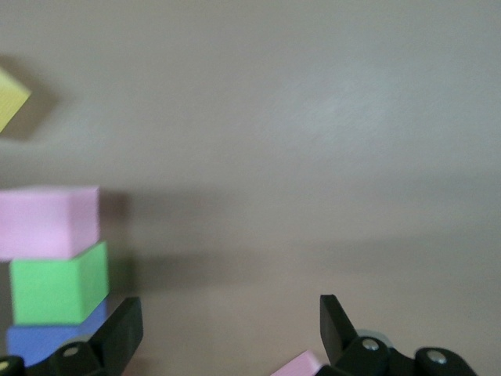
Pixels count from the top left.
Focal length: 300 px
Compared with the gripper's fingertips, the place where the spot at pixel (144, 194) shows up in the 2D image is higher.
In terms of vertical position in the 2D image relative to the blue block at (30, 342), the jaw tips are further up.
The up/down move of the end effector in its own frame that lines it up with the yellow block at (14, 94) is 13 cm up.
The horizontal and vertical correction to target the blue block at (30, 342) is 18 cm left and 8 cm down.
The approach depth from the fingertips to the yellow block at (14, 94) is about 14 cm.
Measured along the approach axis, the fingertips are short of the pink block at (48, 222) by 9 cm.
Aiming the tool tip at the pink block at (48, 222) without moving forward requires 16 cm left and 2 cm up.
